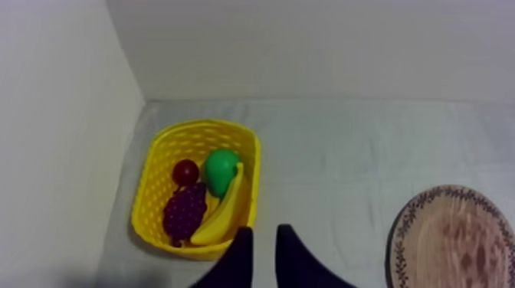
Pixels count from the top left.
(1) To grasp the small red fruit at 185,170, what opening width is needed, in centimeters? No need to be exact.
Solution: 5cm
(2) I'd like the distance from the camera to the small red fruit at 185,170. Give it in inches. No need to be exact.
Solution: 21in
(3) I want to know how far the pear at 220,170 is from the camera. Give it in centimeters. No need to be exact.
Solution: 50cm
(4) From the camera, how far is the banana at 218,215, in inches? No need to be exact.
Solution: 19in
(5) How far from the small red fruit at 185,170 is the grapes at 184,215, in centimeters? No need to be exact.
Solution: 9cm
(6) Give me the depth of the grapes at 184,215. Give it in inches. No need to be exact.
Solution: 18in
